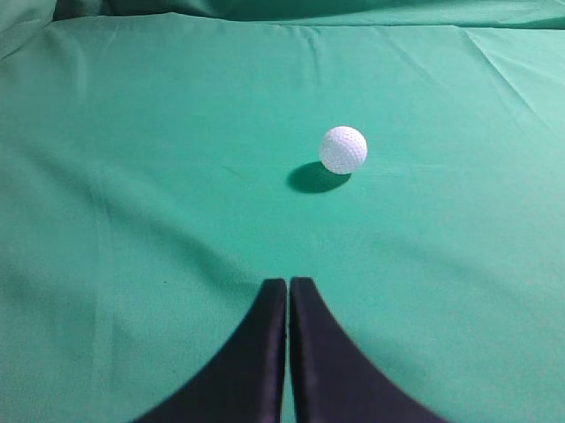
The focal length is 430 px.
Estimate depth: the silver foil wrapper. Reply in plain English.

I can't tell, because I don't see any silver foil wrapper.

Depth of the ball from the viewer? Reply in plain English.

I'd estimate 12.4 inches.

